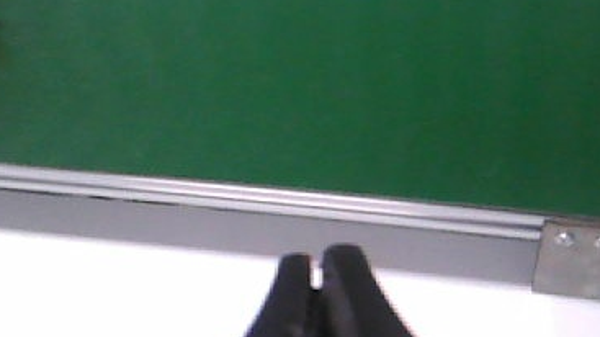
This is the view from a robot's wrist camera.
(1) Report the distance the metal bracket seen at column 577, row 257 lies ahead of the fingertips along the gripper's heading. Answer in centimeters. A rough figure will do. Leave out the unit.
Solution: 21
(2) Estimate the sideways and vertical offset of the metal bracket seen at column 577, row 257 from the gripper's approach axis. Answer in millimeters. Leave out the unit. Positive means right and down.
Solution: [111, 121]
